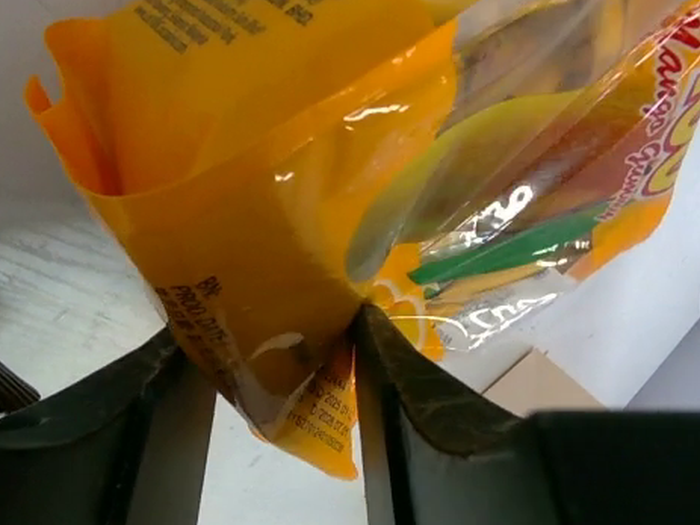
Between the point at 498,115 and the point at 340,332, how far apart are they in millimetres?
54

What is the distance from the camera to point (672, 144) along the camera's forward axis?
0.156 m

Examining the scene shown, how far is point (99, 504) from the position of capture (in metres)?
0.064

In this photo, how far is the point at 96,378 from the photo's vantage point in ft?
0.302

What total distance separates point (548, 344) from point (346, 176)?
1.195 feet

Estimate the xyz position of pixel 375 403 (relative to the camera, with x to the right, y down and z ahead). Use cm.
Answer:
(0.4, 2.1, 8.8)

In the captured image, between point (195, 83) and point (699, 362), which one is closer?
point (195, 83)

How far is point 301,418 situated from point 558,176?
0.083 metres

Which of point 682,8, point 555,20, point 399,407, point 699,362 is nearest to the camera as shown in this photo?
point 399,407

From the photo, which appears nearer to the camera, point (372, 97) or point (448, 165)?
point (372, 97)

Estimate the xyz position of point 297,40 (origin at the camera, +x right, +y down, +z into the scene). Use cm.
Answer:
(-0.8, -3.4, 8.9)

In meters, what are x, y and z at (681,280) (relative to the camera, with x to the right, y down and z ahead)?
(0.310, 0.017, 0.576)

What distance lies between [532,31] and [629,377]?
63.7 cm

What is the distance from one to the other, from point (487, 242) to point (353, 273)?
0.047m

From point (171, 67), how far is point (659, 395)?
0.849 m

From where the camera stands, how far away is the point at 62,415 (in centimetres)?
7.5

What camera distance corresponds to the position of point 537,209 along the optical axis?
14.8 cm

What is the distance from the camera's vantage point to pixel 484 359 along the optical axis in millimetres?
364

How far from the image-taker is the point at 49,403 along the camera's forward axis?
3.21 inches

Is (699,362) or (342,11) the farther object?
(699,362)

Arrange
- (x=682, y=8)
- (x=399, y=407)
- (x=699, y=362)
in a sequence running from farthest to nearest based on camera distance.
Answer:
(x=699, y=362), (x=682, y=8), (x=399, y=407)

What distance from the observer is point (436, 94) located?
97mm

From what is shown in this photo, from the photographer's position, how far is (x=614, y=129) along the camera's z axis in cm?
14.1
